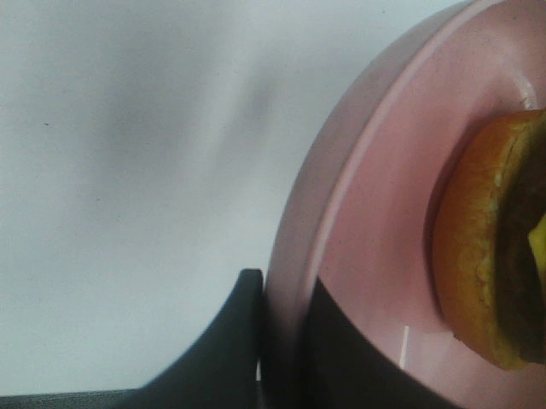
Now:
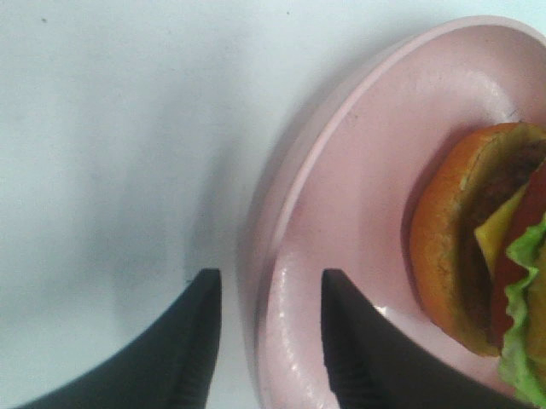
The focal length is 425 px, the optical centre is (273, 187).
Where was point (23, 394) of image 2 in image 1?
out of view
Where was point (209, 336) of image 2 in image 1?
on the gripper
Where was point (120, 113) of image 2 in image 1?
out of view
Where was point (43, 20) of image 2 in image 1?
out of view
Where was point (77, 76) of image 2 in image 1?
out of view
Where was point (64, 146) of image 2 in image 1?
out of view
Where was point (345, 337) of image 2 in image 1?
on the gripper
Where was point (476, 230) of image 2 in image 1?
moved
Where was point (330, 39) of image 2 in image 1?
out of view
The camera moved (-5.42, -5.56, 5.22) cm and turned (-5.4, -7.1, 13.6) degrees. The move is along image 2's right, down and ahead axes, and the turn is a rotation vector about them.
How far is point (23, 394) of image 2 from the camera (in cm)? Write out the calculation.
Same point in image 1: out of view, so can't triangulate
Estimated depth ≈ 12.5 cm
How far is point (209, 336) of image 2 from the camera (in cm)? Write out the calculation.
Same point in image 1: it moves with the camera, so can't triangulate
Estimated depth ≈ 10.1 cm
